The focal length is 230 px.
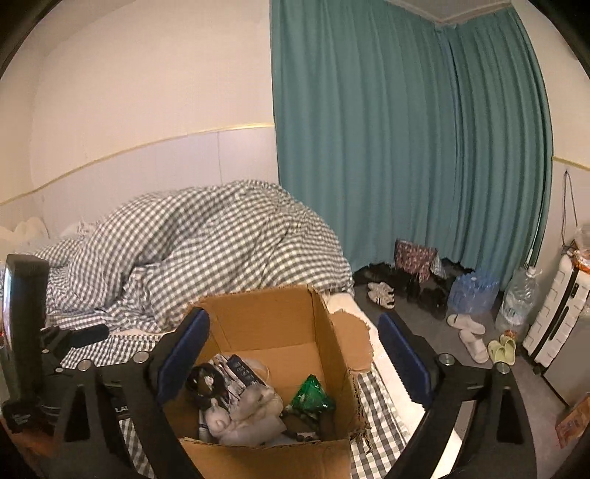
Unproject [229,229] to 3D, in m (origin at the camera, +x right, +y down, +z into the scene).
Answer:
(-0.155, -0.043, 0.526)

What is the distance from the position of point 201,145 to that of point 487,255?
2.292 metres

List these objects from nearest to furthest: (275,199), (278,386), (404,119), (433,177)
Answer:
(278,386) → (275,199) → (404,119) → (433,177)

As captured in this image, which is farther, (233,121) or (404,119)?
(404,119)

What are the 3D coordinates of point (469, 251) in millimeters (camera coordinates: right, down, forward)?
(1590, 38, 1628)

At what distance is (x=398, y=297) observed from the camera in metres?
1.497

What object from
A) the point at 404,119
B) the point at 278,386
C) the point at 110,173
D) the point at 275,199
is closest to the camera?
the point at 278,386

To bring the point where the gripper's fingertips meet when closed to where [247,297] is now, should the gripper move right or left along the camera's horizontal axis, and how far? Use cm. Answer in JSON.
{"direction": "left", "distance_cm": 8.7}

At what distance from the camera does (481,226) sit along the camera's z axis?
1.486 metres

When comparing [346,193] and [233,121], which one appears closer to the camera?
[233,121]

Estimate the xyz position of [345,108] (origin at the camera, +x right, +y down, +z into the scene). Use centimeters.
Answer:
(32.7, -90.1, 125.6)

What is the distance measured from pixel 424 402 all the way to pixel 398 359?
0.104 feet

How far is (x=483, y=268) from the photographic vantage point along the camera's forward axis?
58.04 inches

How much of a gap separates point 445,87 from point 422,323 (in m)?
1.902

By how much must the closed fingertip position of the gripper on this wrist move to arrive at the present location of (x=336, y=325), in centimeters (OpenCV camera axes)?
(5.5, 6.9, 16.0)

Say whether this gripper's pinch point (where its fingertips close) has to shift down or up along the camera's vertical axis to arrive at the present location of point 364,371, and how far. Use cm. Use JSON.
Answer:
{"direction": "down", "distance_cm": 10.1}

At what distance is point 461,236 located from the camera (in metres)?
1.696

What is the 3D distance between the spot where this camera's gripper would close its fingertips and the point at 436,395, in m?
0.089

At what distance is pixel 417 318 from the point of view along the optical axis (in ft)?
4.163

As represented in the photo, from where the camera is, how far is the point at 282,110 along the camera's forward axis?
1182 mm

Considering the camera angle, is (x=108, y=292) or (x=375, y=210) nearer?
(x=108, y=292)

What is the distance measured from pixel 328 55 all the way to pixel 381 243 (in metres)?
1.461

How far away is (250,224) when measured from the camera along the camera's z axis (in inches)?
21.23

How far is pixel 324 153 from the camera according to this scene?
4.449 ft

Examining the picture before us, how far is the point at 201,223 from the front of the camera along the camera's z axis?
55.2cm

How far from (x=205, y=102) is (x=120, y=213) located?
0.958 meters

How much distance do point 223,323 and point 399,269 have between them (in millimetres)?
1504
